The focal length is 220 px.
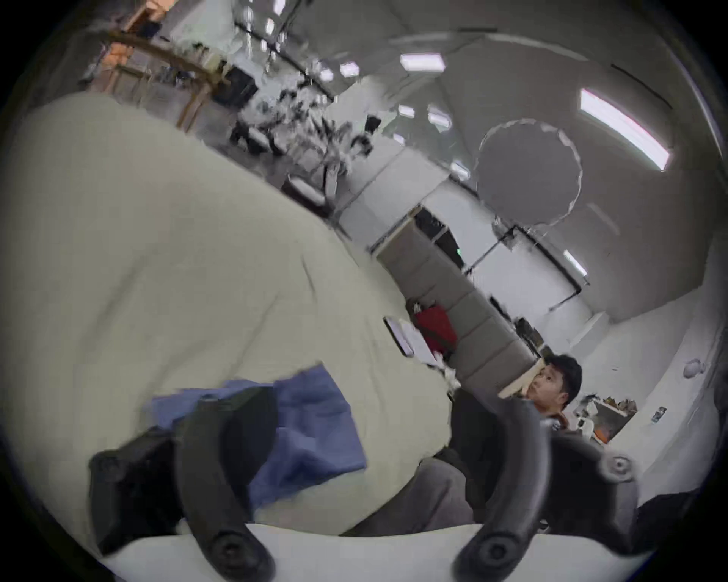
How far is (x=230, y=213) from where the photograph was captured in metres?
0.463

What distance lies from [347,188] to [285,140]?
198.9cm

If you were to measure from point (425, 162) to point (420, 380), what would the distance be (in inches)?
126.15

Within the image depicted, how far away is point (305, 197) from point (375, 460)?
2516mm

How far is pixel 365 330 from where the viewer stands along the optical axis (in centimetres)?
60.8

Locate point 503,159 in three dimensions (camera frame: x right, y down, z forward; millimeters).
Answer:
(1003, -954, 1147)

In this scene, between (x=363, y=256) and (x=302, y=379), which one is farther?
(x=363, y=256)

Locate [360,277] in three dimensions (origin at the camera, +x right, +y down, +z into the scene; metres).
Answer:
(-0.018, -0.059, 0.917)

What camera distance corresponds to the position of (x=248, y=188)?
26.12 inches

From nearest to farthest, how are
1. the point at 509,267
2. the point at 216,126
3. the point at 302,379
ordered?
the point at 302,379 → the point at 216,126 → the point at 509,267

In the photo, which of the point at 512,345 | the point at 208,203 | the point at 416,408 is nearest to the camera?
the point at 208,203

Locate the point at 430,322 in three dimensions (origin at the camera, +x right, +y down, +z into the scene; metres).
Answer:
(0.305, 0.144, 0.963)

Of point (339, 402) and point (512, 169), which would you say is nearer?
point (339, 402)

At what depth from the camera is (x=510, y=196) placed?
1185mm

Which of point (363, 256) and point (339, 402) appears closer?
point (339, 402)

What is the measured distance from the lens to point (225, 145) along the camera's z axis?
85.66 inches

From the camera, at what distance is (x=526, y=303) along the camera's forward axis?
5.813 metres

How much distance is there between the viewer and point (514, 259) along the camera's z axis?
613.7 cm

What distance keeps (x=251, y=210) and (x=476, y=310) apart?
3.371 ft

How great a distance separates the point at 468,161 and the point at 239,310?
32.269ft

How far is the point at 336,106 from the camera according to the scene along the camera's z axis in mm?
4164

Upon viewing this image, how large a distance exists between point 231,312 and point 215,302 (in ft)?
0.100

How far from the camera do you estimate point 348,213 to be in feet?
11.188
